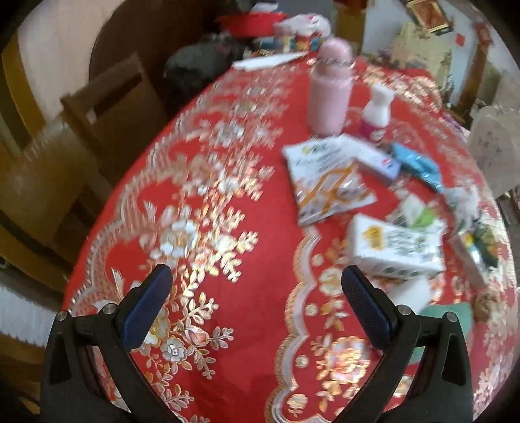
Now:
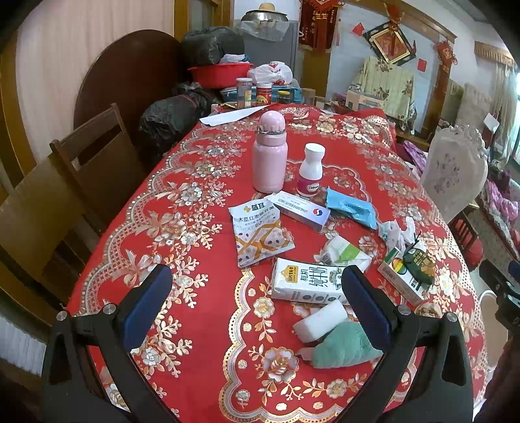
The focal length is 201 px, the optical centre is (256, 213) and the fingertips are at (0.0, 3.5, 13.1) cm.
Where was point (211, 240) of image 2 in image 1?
[260, 188]
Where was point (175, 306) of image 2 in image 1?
[209, 278]
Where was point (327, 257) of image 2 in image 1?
[403, 220]
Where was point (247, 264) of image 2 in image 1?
[310, 220]
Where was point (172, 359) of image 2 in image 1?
[203, 355]
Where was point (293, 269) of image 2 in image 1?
[377, 232]
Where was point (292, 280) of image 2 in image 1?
[376, 247]
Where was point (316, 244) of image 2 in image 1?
[387, 202]
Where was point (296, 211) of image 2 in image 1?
[364, 158]
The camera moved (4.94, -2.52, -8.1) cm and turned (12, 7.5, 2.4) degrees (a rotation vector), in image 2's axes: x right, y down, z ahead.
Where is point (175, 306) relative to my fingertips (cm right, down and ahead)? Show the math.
Match in image 1: (209, 278)
Lens distortion: too large to triangulate
Depth by eye ≈ 25.5 cm
Right of the camera ≈ -12.0 cm
Down from the camera ≈ 13.6 cm
Offset = (right, down, depth) - fingertips = (-12.0, 13.6, 25.5) - (0.0, 3.5, 13.1) = (-12.0, 10.1, 12.4) cm
Is that point where the fingertips would close? no
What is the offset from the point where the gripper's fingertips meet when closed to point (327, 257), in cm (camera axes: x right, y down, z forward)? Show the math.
Match in image 1: (403, 220)
Lens distortion: too large to triangulate
Depth by eye ≈ 30.9 cm
Right of the camera ≈ 11.6 cm
Down from the camera ≈ 7.3 cm
Offset = (right, down, depth) - fingertips = (11.6, 7.3, 30.9) - (0.0, 3.5, 13.1) = (11.6, 3.8, 17.8) cm
Is that point where the fingertips would close? no
